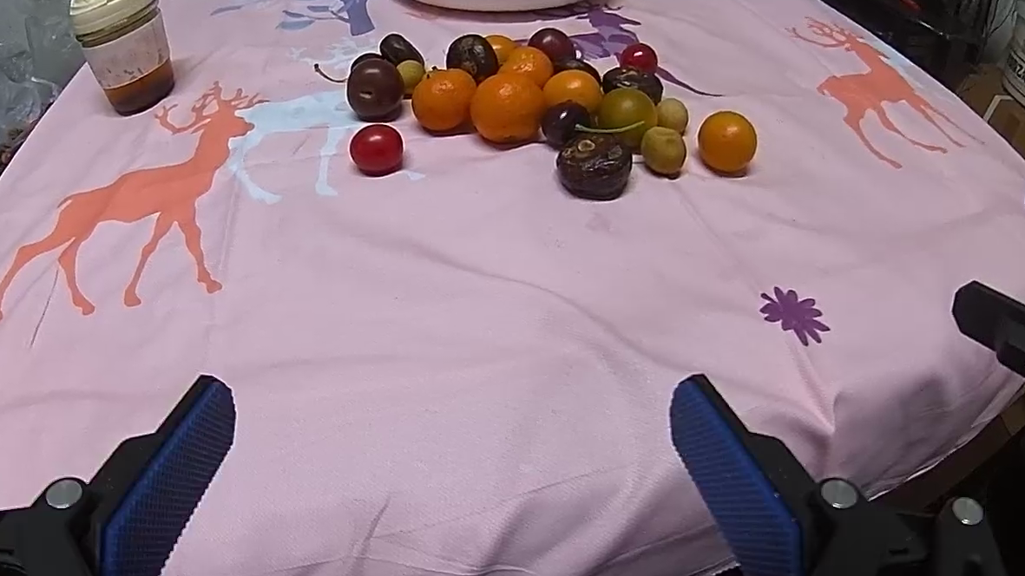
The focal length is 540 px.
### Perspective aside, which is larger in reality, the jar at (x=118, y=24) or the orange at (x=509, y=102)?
jar

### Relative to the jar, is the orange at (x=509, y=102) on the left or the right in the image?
right

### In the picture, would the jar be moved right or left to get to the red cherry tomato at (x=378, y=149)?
right

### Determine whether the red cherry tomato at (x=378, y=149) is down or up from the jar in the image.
down

